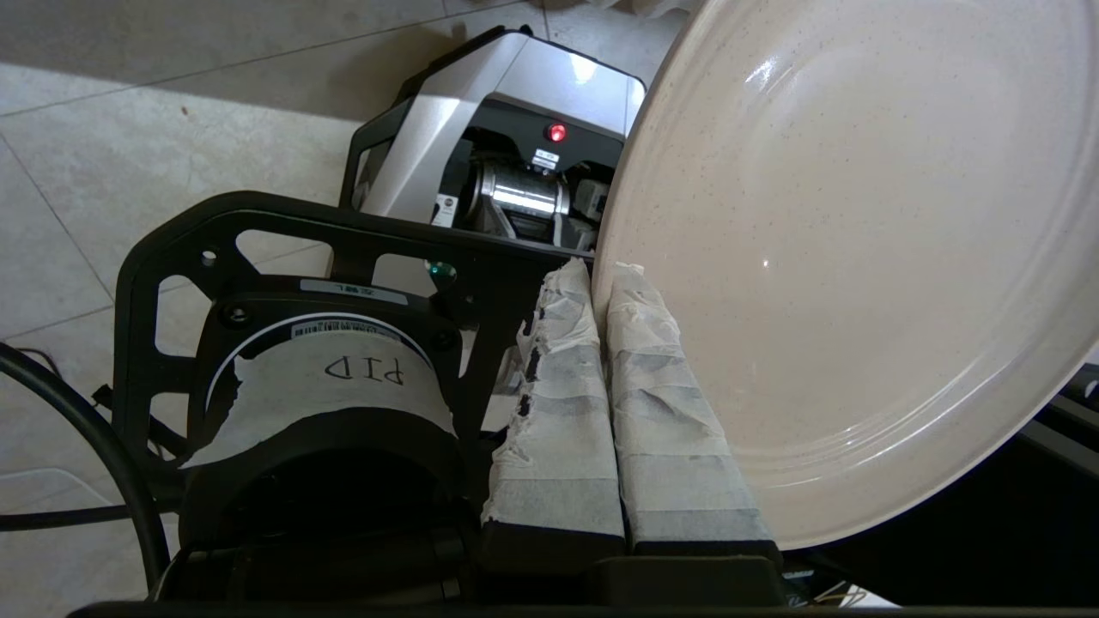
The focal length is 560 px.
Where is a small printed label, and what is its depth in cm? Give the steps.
Pixel: (314, 327)
Opposite edges: (292, 328), (390, 330)
Size in pixels = √((390 − 292)² + (330 − 328)²) = 98 px
Real size ≈ 3.4 cm
Distance from the camera = focal length × real size / size in pixels = 560 × 3.4 / 98 = 19.4 cm
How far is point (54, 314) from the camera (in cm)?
98.6
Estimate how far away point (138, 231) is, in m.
0.968
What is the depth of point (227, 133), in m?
0.950
